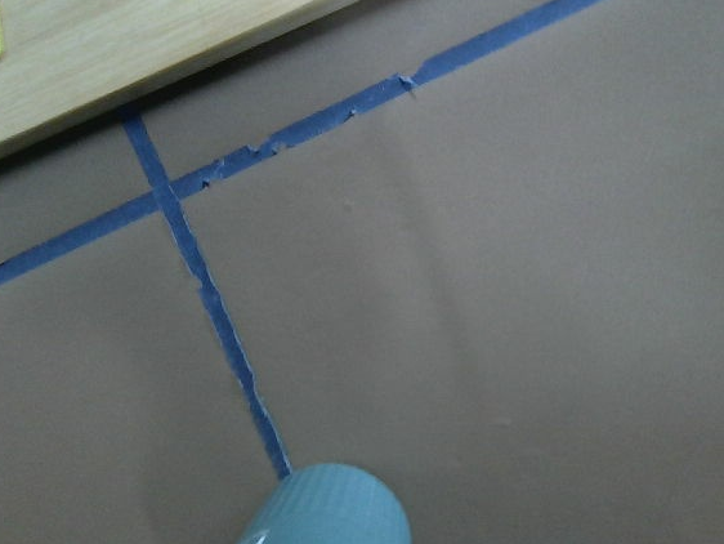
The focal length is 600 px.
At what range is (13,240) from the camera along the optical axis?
30.0 centimetres

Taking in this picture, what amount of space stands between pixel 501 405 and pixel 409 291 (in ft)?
0.229

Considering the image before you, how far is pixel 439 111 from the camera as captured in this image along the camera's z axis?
275 millimetres

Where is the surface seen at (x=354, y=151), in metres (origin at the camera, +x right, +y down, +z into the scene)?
(-0.003, -0.057, 0.281)

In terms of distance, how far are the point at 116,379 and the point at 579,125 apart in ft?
0.834

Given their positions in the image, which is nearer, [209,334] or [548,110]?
[548,110]

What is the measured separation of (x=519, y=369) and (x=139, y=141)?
213 mm

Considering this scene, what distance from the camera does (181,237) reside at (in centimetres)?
29.2

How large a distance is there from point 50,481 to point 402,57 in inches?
10.78

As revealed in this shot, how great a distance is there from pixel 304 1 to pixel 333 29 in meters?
0.020

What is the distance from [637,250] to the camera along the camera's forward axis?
0.891ft

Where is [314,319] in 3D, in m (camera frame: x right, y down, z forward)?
(-0.023, 0.023, 0.289)

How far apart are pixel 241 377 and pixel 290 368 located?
0.025 metres

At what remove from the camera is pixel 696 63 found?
0.861ft

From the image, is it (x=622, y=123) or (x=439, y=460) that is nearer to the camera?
(x=622, y=123)

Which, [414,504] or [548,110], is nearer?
[548,110]

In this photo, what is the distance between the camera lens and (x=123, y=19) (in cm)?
27.1

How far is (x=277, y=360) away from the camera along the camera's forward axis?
0.292 metres

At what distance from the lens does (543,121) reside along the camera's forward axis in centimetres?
27.1

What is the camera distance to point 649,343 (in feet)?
0.900

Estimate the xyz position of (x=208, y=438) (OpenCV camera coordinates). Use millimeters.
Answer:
(-76, 82, 298)
